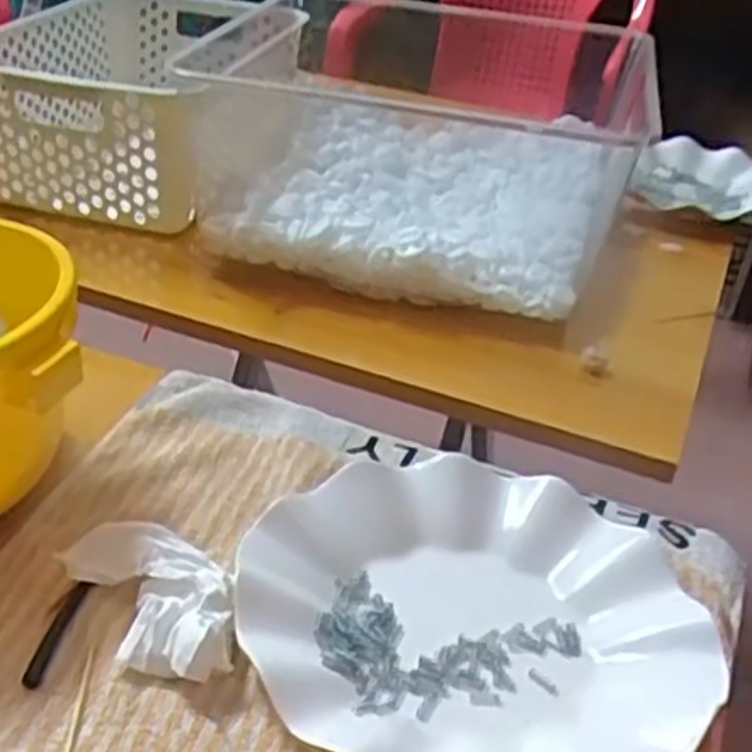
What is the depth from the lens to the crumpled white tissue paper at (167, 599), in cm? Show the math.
Opposite edges: (68, 577), (232, 577)
Actual size parallel to the image plane ≈ 6.6 cm
Apparent size = 232 - 68 = 164 px
Focal length ≈ 960 px
Depth = focal length * actual size / apparent size = 960 * 6.6 / 164 = 38.6 cm
